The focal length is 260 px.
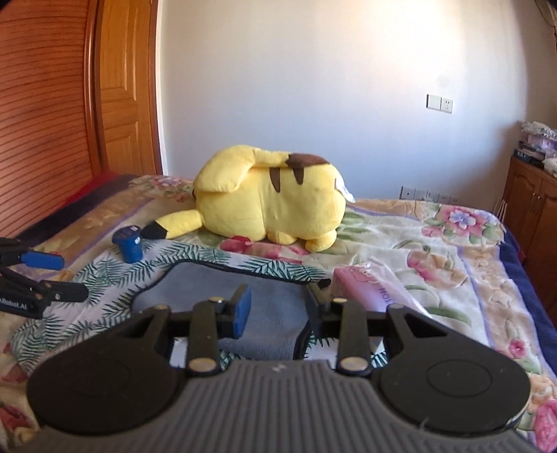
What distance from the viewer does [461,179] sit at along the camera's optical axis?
127.1 cm

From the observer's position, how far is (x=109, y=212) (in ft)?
2.21

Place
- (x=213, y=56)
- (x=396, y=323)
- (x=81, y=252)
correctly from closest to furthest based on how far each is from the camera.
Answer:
(x=396, y=323)
(x=81, y=252)
(x=213, y=56)

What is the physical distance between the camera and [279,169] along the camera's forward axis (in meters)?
0.59

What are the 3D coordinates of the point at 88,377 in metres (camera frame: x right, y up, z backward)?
(-0.046, -0.036, -0.042)

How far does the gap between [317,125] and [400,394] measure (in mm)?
1532

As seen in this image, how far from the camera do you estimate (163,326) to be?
0.241ft

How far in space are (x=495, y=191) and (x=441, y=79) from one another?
2.541 ft

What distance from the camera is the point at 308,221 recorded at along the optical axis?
56.9cm

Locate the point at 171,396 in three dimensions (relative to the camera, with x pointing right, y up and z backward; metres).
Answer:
(-0.023, -0.036, -0.043)

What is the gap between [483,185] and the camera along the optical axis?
1.22m

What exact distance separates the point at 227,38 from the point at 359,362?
1.78m

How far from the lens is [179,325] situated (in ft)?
0.27

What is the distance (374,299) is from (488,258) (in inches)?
19.07

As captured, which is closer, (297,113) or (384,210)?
(384,210)

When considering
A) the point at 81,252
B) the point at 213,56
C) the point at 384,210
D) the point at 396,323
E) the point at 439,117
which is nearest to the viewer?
the point at 396,323

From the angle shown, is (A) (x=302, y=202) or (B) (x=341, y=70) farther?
(B) (x=341, y=70)

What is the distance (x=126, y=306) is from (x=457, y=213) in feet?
3.08

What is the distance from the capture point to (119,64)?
3.756 ft

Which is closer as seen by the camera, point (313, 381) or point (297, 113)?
point (313, 381)

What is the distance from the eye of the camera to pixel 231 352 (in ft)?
1.05

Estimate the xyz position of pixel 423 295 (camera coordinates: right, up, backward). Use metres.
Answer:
(0.287, -0.132, -0.446)

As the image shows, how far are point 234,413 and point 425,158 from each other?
5.235 feet
